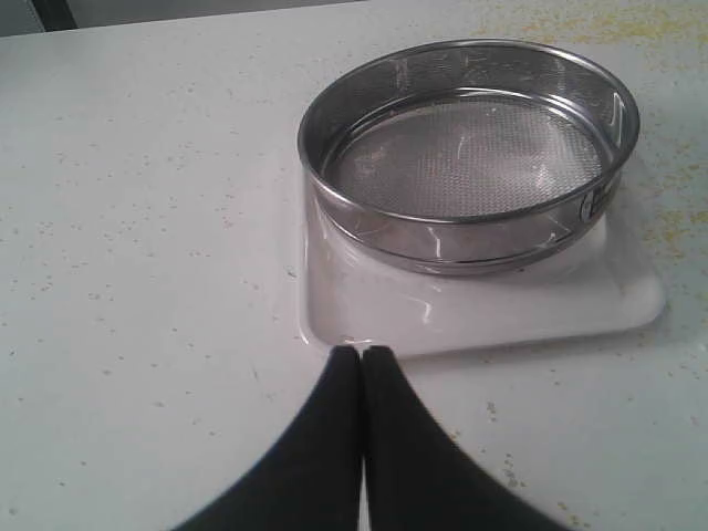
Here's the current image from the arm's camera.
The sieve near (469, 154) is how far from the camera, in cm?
Approx. 39.7 cm
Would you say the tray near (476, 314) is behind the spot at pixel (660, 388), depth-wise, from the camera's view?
Yes
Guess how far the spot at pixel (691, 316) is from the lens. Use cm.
Approx. 28.7 cm
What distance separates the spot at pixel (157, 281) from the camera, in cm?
Approx. 33.6 cm
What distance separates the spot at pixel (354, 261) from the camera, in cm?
Approx. 33.4 cm
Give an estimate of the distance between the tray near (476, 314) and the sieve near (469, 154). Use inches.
Approx. 5.7 in
